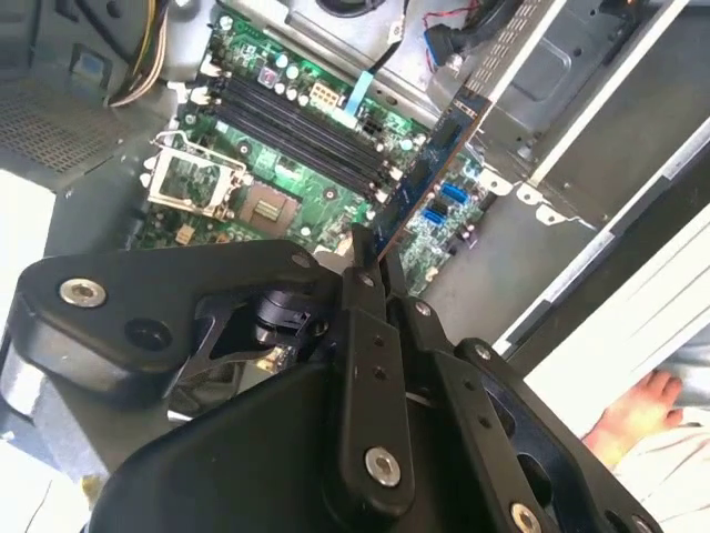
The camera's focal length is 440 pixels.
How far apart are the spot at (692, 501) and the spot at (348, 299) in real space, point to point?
115.2 cm

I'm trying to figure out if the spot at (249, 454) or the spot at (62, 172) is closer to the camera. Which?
The spot at (249, 454)

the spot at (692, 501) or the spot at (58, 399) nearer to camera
The spot at (58, 399)

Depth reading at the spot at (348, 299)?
10.6 cm

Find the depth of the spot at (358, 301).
10.8 cm

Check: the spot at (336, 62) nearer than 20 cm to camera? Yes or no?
No

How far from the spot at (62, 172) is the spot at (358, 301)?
19.6 cm

